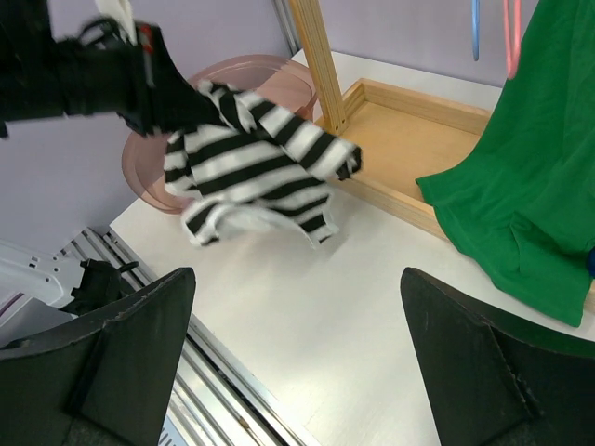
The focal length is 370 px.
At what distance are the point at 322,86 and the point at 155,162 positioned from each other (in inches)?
16.88

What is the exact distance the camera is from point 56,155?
733 millimetres

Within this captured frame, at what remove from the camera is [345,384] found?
494 millimetres

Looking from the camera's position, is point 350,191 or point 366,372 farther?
point 350,191

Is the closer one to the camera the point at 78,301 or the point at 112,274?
the point at 78,301

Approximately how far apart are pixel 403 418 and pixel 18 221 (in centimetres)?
80.4

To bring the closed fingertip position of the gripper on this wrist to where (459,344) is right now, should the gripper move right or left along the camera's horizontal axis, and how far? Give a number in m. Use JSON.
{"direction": "right", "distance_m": 0.044}

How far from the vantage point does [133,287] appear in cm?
69.8

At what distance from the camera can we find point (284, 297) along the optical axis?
0.594m

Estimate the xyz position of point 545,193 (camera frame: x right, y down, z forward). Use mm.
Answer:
(272, -37, 402)

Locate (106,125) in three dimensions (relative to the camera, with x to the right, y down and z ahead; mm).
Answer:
(-419, -217, 777)

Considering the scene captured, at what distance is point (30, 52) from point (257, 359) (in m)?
0.456

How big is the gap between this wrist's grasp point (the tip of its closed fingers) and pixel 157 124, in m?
0.277

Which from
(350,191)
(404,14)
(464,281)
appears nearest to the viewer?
(464,281)

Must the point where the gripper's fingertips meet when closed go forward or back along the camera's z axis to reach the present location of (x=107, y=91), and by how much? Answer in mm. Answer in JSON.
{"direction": "forward", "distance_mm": 164}

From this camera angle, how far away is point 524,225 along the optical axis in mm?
476

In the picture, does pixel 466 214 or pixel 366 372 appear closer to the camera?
pixel 366 372

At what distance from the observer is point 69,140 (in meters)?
0.737

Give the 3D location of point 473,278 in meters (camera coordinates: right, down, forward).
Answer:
(0.248, 0.074, 0.521)

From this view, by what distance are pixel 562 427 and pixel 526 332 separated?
0.022 metres

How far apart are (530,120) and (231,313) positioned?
52.9 cm

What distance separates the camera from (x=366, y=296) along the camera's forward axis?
21.79 inches

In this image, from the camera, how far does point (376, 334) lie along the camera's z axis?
1.700 feet

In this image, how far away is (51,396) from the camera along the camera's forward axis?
0.064 metres

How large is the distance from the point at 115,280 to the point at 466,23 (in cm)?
76.4

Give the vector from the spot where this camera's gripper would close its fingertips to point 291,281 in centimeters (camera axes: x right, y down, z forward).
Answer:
(-1.4, 7.1, 45.8)

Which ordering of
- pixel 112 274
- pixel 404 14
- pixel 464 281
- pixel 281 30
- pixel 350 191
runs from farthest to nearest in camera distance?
pixel 281 30 → pixel 404 14 → pixel 350 191 → pixel 112 274 → pixel 464 281
